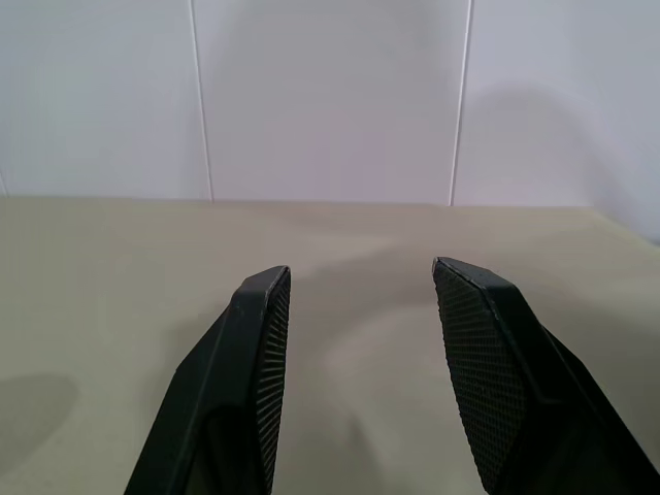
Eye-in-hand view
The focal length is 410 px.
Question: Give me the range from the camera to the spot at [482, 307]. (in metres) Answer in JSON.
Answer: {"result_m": 0.073}

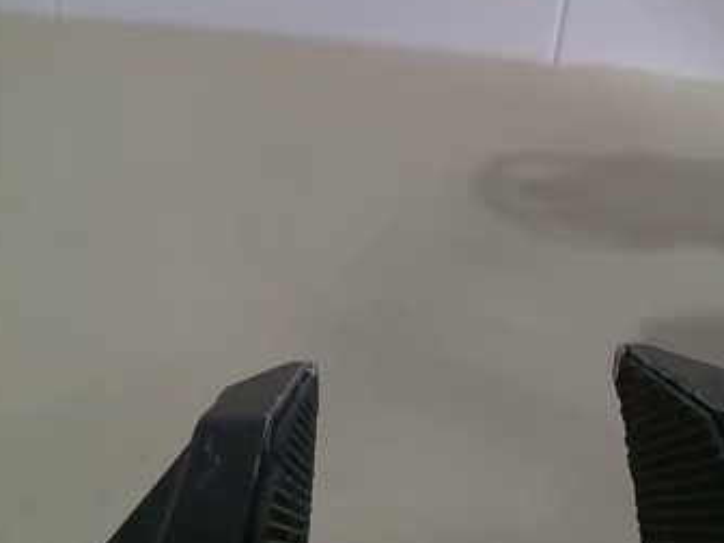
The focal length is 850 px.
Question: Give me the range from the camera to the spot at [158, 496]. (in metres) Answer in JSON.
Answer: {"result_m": 0.072}

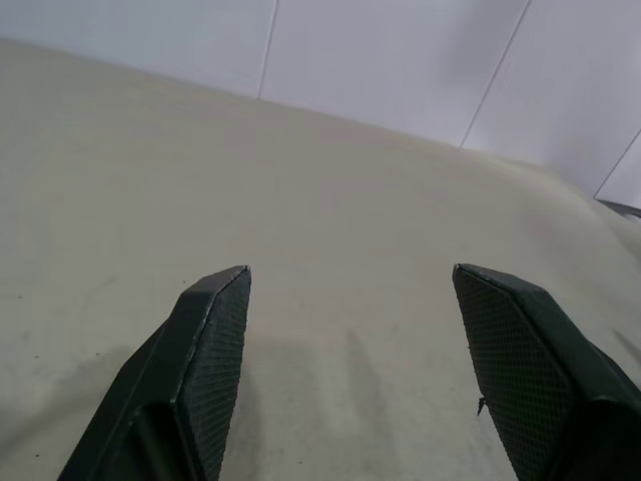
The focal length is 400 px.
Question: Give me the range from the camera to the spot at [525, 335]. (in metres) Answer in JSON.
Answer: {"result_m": 0.071}

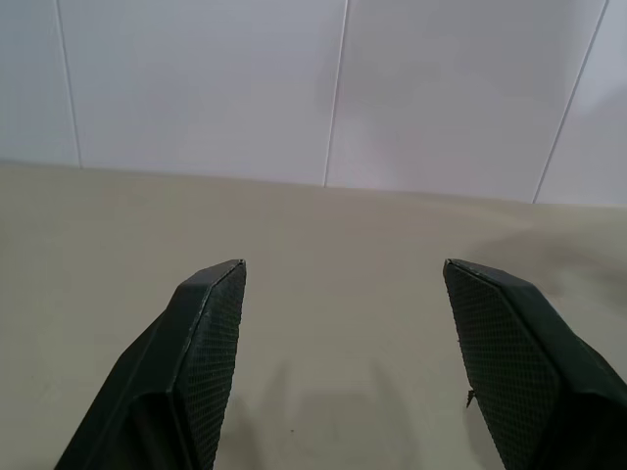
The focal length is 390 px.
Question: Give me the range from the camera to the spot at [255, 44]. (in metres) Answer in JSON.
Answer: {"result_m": 0.475}

